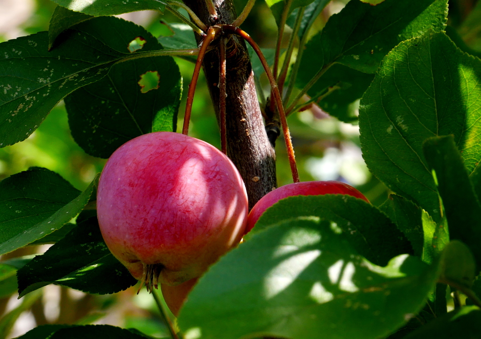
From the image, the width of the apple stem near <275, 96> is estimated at 2 millimeters.
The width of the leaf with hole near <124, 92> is 46 millimeters.
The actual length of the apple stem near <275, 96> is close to 50 millimeters.
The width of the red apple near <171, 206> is 38 millimeters.
